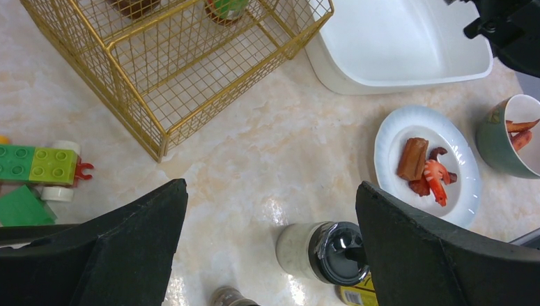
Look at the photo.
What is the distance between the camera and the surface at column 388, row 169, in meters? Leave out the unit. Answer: 0.443
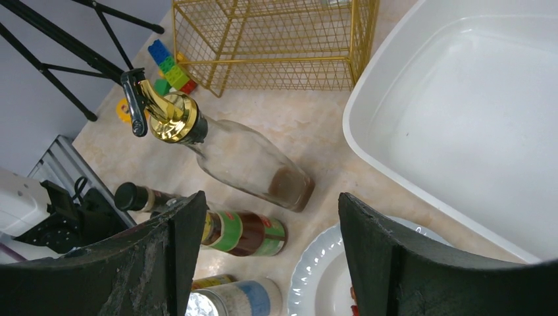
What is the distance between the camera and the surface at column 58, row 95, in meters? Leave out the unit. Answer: 0.622
